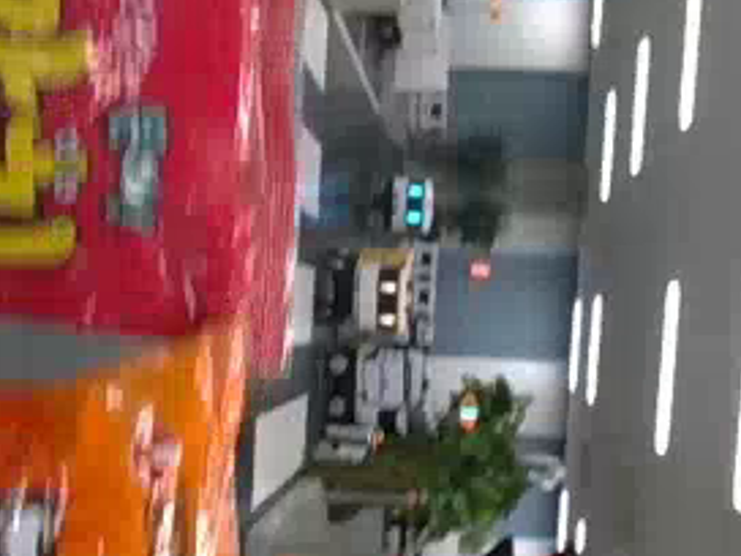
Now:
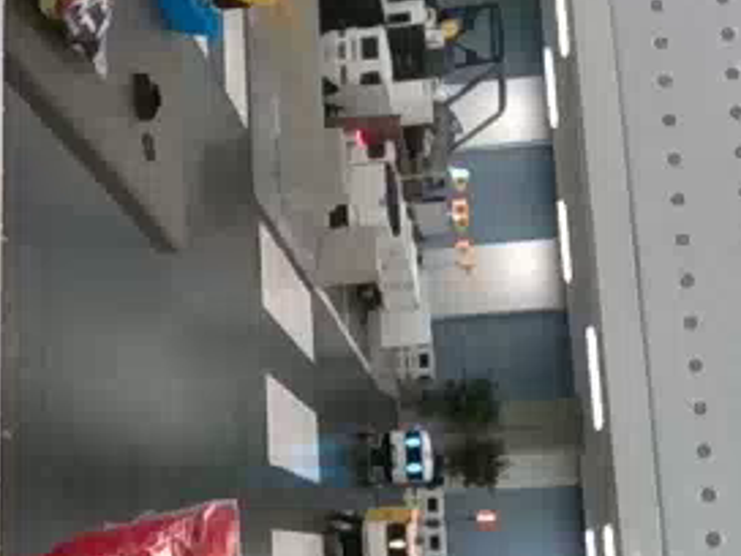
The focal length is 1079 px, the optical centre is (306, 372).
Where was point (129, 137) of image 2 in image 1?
out of view
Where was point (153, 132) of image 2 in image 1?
out of view
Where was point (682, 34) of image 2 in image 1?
out of view
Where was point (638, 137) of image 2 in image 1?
out of view
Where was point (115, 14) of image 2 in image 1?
out of view
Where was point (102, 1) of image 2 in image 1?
out of view
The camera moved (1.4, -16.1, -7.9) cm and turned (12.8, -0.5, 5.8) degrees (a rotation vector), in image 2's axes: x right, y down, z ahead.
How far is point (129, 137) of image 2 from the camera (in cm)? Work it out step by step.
Same point in image 1: out of view, so can't triangulate
Estimated depth ≈ 155.8 cm
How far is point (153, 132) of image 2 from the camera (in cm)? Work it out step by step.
Same point in image 1: out of view, so can't triangulate
Estimated depth ≈ 168.0 cm
